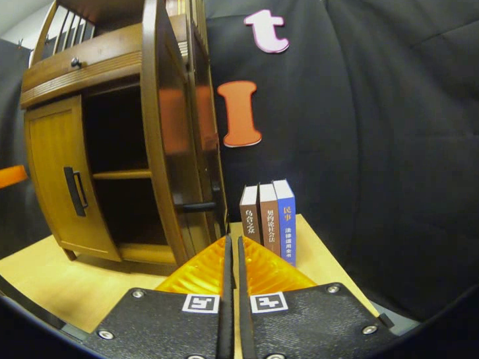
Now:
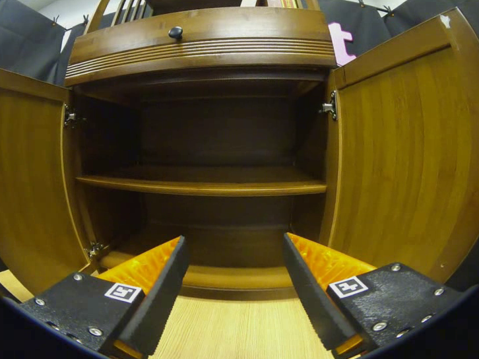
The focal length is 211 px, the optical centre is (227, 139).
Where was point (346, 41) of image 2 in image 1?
[276, 26]
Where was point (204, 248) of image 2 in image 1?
[145, 229]
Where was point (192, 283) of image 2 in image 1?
[126, 256]
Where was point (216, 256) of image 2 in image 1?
[152, 235]
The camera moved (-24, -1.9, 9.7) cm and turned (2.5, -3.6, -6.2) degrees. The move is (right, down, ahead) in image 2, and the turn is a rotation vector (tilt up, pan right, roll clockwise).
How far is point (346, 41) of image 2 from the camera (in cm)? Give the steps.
Same point in image 1: (276, 26)
Lens distortion: too large to triangulate
Estimated depth ~ 88.9 cm
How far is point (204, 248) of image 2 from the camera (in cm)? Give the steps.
Same point in image 1: (145, 229)
Lens distortion: too large to triangulate
Estimated depth ~ 61.5 cm
